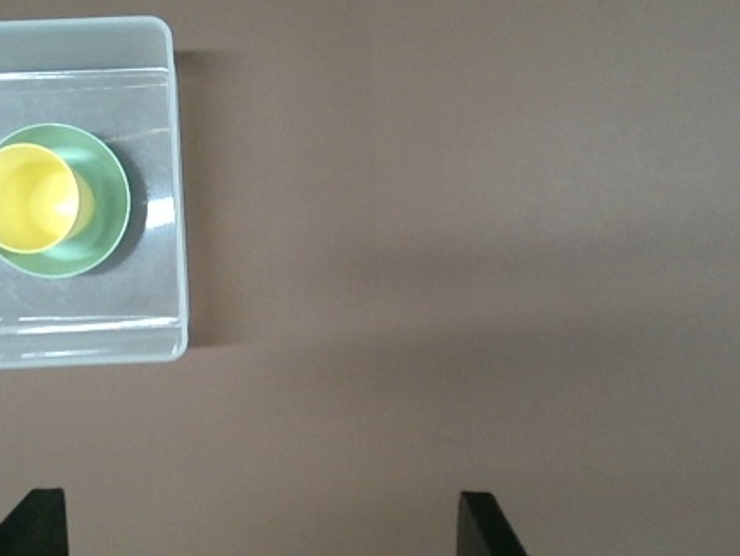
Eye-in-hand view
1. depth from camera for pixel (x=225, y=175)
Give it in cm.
~55.5 cm
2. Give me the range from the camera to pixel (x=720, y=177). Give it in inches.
~24.5 in
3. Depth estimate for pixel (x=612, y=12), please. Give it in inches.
~23.5 in
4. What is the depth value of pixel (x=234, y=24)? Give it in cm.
~54.7 cm
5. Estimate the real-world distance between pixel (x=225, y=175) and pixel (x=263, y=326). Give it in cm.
~13.3 cm
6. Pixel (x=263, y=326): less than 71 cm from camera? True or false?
true
